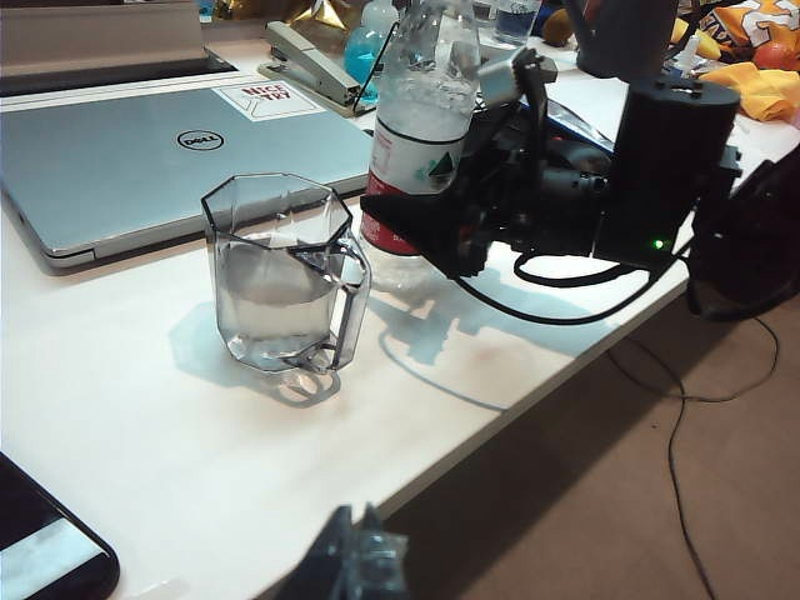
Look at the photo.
Which way along the image's horizontal axis does the silver laptop need to go to meet the mug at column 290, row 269? Reply with left or right.

right

Against the bottle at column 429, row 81, is the mug positioned right or left in this shot?

left

So to get the silver laptop to the mug, are we moving it closer to the camera or farther from the camera?

closer

Would the gripper, opening to 20 cm, be too small for the mug?

No.

Does the mug need to move down or up in the image so that it reaches the silver laptop?

up

